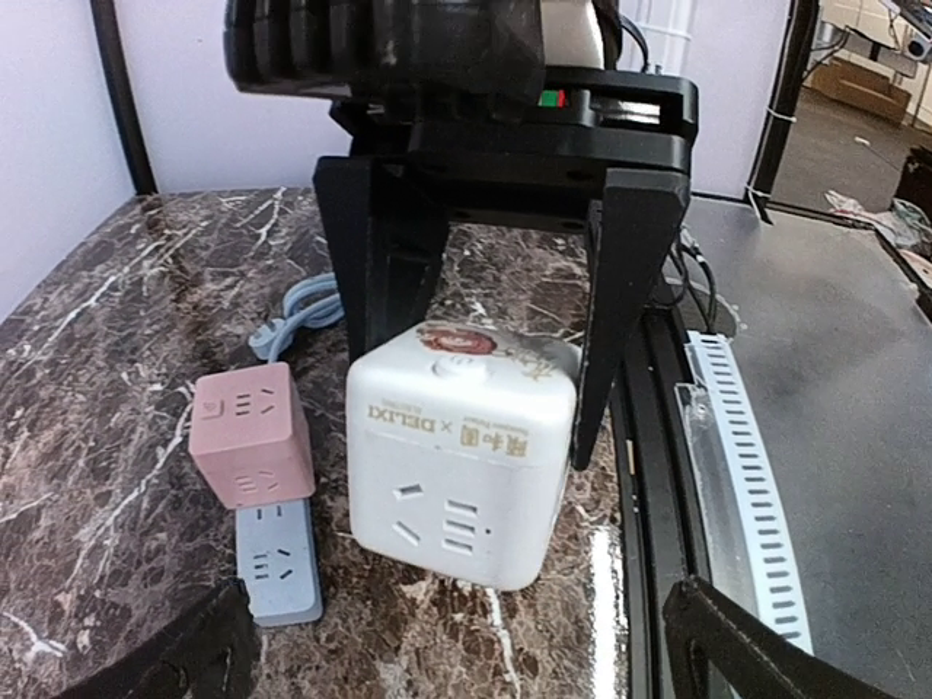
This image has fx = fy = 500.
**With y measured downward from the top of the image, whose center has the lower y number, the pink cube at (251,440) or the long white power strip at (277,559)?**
the pink cube

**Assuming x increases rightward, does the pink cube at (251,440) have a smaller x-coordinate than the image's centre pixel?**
yes

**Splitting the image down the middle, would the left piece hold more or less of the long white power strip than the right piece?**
more

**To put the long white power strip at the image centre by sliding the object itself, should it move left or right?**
right

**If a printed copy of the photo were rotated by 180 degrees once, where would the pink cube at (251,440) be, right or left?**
right

